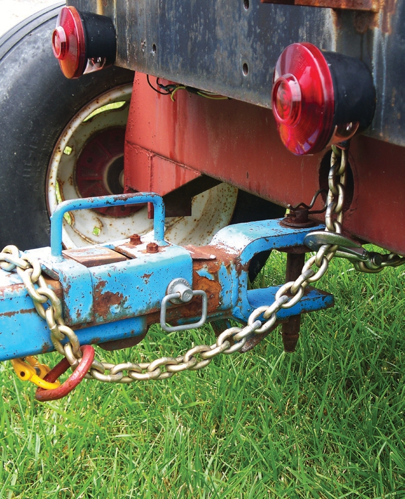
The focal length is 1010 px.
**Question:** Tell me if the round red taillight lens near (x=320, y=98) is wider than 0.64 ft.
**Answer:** No

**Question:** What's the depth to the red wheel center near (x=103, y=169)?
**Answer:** 5.6 ft

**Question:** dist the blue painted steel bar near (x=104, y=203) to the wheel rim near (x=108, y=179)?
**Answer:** 1.9 ft

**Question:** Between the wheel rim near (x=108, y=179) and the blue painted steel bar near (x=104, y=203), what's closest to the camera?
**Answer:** The blue painted steel bar

